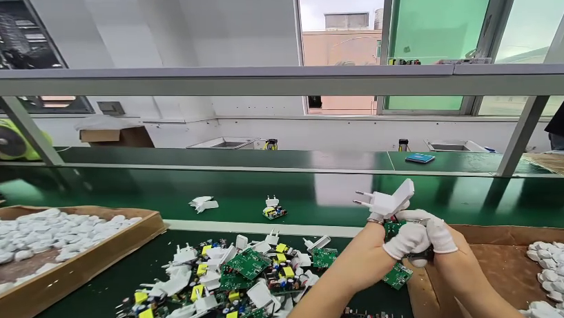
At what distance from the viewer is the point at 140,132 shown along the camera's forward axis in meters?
3.262

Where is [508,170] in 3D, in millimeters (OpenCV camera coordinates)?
(874, 53, 638)

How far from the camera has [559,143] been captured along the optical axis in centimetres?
95.1

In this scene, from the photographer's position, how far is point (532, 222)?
127.9 centimetres

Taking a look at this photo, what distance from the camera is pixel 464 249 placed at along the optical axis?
150 millimetres

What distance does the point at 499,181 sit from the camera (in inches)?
26.29

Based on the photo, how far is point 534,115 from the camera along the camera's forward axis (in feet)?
1.751

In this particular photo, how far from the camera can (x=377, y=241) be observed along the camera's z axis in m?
0.175

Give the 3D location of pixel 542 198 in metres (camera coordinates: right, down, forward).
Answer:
(1.794, 0.364, 1.058)

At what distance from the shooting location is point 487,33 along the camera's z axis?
1.530 metres

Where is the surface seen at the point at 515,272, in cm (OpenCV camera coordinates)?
(40.9, 27.1, 27.3)

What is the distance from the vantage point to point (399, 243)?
0.153 m
